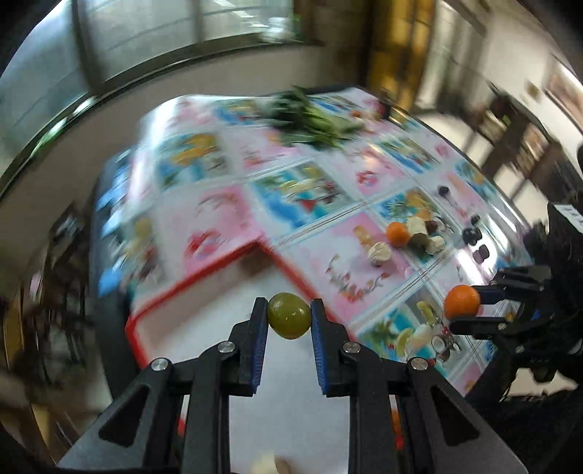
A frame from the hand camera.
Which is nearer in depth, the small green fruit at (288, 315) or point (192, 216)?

the small green fruit at (288, 315)

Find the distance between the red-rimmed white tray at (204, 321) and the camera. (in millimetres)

242 millimetres

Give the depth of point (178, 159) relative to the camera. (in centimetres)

33.5 centimetres

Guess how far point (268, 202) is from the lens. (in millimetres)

347 millimetres

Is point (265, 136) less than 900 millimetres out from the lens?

yes

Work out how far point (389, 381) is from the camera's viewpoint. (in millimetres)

64 millimetres

